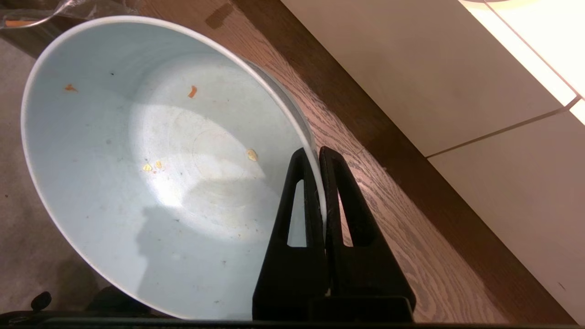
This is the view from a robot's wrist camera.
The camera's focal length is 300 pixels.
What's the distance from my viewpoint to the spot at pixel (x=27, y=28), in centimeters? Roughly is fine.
40 centimeters

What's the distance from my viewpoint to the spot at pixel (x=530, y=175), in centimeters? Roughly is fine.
37 centimeters

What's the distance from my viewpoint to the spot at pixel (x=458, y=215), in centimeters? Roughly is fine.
68 centimeters

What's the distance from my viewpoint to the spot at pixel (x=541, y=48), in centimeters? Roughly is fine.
28 centimeters

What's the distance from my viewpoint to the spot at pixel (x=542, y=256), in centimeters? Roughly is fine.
48 centimeters

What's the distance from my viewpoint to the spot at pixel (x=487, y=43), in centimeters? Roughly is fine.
30 centimeters

